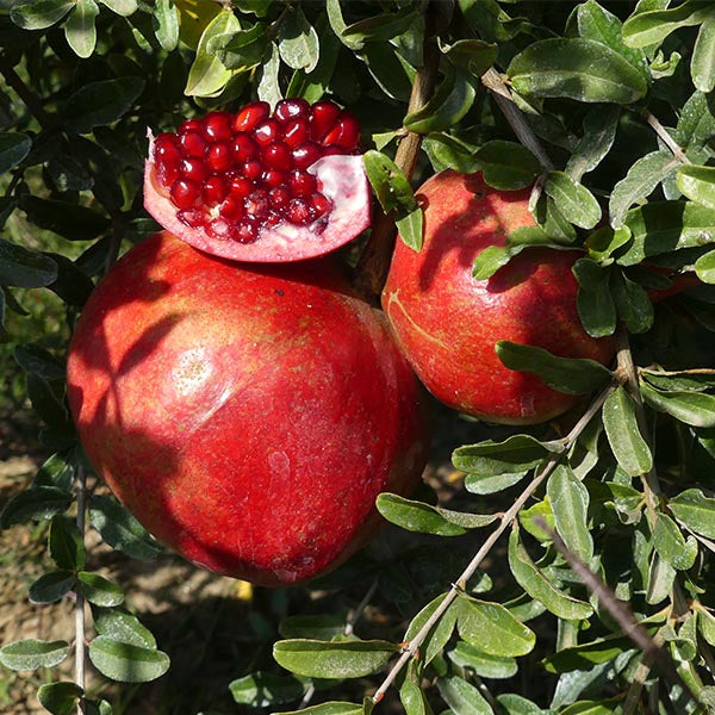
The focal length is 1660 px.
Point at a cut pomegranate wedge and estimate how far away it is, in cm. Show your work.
Pixel: (261, 182)
Edges: (144, 185), (366, 178)
Size in pixels = sqrt((366 - 144)^2 + (185 - 178)^2) = 222 px
Actual size ≈ 7.0 cm
Distance from the camera = focal length * actual size / size in pixels = 1660 * 7.0 / 222 = 52.3 cm
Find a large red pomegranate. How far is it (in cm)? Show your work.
Pixel: (243, 409)
Edges: (93, 298), (375, 513)
Size in pixels = sqrt((375 - 93)^2 + (513 - 298)^2) = 355 px
Actual size ≈ 11.1 cm
Distance from the camera = focal length * actual size / size in pixels = 1660 * 11.1 / 355 = 51.9 cm
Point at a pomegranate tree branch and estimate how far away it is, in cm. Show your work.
Pixel: (489, 543)
Edges: (372, 698), (613, 381)
Size in pixels = sqrt((613 - 372)^2 + (698 - 381)^2) = 398 px
Actual size ≈ 11.9 cm
Distance from the camera = focal length * actual size / size in pixels = 1660 * 11.9 / 398 = 49.6 cm
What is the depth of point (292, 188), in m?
0.53
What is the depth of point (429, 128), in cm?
48.6
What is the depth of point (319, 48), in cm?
52.7
